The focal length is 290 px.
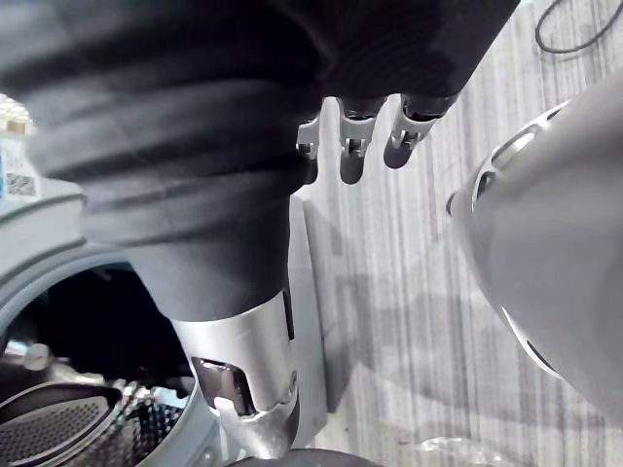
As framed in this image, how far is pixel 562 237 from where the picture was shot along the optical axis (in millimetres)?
114

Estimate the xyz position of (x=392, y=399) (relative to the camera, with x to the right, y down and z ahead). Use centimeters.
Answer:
(19.0, 33.8, 63.8)

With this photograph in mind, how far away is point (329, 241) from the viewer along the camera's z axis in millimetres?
707

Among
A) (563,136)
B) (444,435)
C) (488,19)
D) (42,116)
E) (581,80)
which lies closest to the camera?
(42,116)

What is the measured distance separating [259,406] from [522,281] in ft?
0.44

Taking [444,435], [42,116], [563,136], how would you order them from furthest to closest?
1. [444,435]
2. [563,136]
3. [42,116]

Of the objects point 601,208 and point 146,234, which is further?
point 601,208

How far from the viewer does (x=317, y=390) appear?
65.0cm

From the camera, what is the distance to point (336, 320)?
2.318 ft

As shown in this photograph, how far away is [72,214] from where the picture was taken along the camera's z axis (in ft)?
1.04

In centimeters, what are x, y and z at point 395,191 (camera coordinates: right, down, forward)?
(19.0, -11.1, 61.7)

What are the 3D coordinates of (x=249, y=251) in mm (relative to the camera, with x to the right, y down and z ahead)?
(-10, 1, 56)

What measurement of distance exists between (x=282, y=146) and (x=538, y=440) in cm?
70.5

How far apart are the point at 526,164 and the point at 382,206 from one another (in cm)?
49.4

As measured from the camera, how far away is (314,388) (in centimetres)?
63.9

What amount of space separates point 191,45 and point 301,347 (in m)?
0.62

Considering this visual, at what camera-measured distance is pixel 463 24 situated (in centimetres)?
6.6

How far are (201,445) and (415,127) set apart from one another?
1.656 feet

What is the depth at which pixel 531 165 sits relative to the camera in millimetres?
140

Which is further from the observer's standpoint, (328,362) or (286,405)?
(328,362)

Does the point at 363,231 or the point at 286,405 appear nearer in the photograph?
the point at 286,405

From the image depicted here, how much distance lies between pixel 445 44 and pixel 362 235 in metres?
0.60

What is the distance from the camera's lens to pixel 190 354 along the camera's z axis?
0.210 ft
